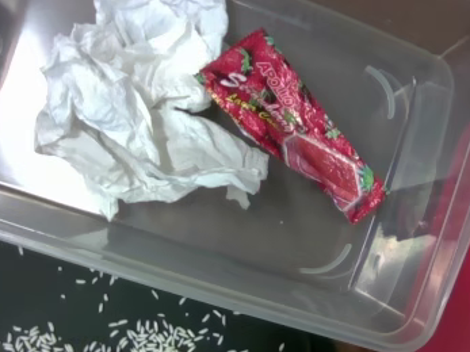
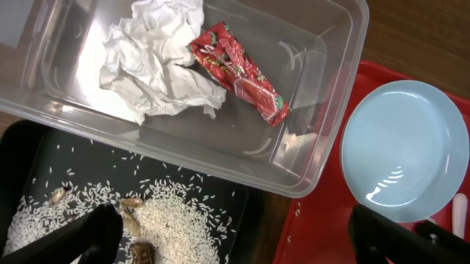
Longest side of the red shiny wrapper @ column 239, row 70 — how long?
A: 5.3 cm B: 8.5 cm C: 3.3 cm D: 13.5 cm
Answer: D
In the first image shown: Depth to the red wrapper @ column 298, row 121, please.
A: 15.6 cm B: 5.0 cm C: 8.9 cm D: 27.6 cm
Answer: D
